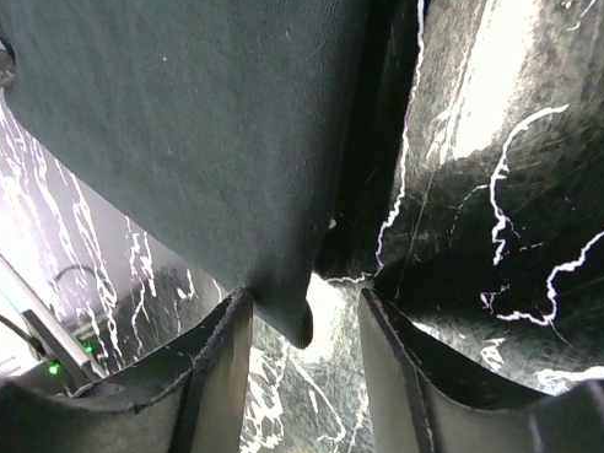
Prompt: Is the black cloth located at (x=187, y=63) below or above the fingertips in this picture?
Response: above

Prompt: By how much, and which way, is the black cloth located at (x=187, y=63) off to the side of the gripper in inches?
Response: 1.4 inches left

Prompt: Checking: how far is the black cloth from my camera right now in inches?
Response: 5.9 inches

